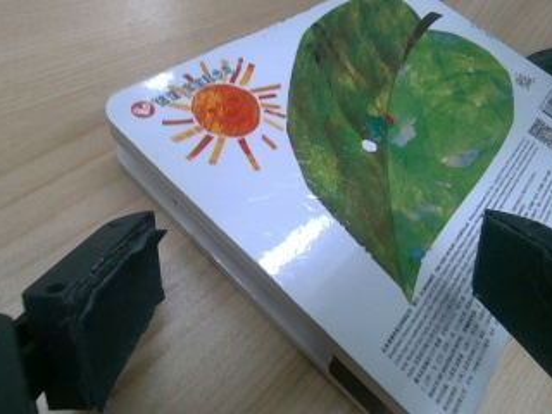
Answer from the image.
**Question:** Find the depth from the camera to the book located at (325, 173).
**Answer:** It's about 10.4 centimeters away.

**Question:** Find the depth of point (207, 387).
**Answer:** It's about 10.3 centimeters away.

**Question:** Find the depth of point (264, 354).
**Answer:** It's about 11.1 centimeters away.

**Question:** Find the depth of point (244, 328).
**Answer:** It's about 11.3 centimeters away.

